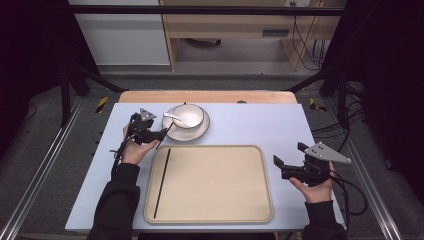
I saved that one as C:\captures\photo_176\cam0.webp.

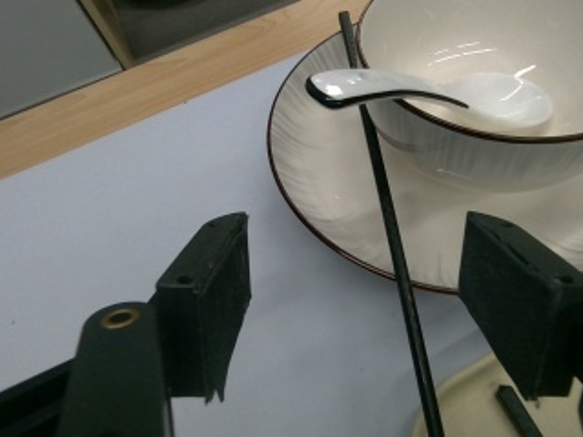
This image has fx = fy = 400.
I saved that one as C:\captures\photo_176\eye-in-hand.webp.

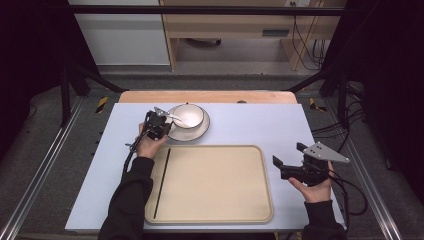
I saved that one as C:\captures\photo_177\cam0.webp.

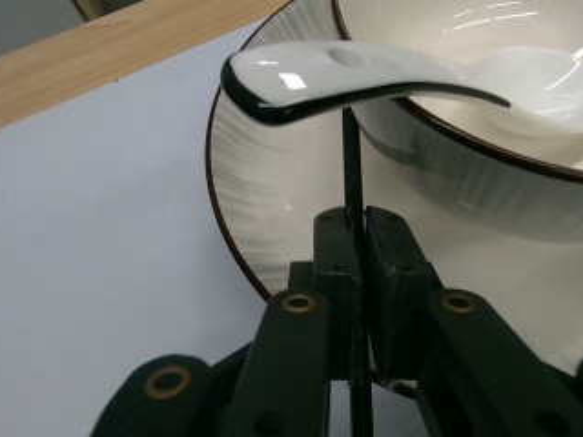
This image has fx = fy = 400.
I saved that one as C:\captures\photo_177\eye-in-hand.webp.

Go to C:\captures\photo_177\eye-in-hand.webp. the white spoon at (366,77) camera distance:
7 centimeters
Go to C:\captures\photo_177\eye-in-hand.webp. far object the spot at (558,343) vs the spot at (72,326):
The spot at (72,326)
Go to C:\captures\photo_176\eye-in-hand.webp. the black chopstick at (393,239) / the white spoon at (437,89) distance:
6 centimeters
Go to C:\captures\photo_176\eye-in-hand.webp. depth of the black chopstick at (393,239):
15 centimeters
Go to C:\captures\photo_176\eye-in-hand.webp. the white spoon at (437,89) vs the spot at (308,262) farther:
The spot at (308,262)
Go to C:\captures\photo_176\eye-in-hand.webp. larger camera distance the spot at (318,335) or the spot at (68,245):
The spot at (68,245)
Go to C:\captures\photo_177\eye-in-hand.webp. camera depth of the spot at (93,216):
17 centimeters
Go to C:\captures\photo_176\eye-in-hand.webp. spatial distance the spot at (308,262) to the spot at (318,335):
3 centimeters
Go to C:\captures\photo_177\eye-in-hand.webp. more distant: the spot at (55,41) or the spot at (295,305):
The spot at (55,41)
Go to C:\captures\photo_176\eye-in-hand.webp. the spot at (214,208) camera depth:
22 centimeters
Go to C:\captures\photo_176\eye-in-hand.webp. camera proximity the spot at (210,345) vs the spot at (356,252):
The spot at (210,345)
